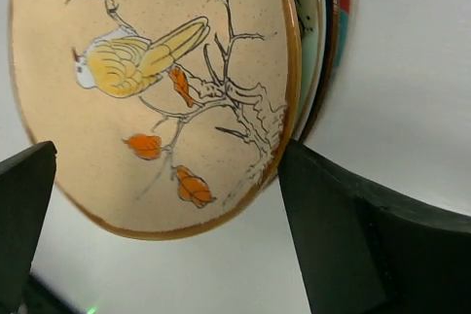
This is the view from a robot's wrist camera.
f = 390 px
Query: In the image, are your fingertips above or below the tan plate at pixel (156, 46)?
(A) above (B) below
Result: B
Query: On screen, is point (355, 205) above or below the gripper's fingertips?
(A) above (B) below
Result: B
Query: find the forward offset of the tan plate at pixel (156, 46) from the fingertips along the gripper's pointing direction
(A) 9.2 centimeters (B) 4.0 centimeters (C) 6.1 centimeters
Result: C
